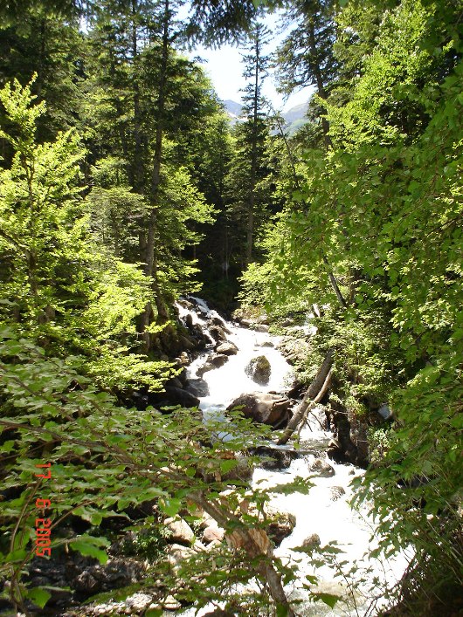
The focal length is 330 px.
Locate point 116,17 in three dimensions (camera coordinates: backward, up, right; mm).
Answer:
(-4430, 3853, -1522)

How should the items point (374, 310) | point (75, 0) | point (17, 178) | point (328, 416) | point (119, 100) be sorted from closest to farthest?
point (75, 0) < point (17, 178) < point (374, 310) < point (328, 416) < point (119, 100)

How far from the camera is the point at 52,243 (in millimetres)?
6578

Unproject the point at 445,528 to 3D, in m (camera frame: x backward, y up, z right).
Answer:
(-2.42, -1.59, 1.54)

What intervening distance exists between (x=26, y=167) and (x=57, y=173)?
0.51 meters

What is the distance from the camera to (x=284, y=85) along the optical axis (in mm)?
15359

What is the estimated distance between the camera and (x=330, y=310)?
34.2ft

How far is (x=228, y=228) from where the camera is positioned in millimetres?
29453

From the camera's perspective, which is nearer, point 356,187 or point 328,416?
point 356,187

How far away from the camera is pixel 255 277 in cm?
1124

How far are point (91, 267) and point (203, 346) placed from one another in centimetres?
1196

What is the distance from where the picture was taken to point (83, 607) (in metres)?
5.29

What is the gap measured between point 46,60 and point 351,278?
608 inches

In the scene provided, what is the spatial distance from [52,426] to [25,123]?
6.43 meters

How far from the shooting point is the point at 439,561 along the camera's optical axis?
7.37 feet

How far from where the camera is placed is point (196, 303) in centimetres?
2412

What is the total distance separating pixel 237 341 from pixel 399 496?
18.0 m

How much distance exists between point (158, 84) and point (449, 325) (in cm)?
1383

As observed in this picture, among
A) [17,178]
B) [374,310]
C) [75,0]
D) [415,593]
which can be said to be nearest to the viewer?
[415,593]

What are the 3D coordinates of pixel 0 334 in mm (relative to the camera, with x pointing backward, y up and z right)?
(-1974, -155, -1364)

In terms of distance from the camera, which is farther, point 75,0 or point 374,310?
point 374,310

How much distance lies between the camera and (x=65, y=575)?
5746mm

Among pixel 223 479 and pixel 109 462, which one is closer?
pixel 109 462
